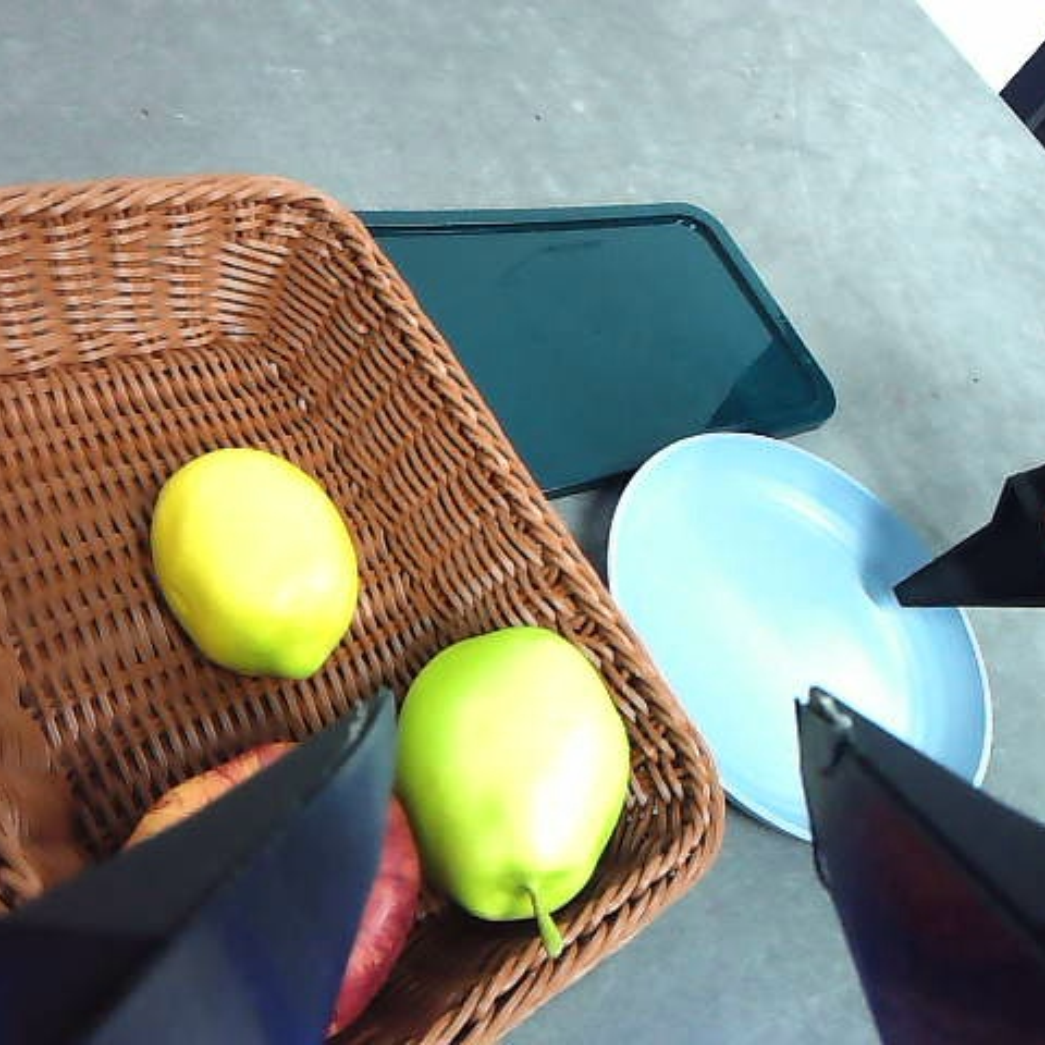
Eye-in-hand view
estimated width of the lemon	6.0 cm.
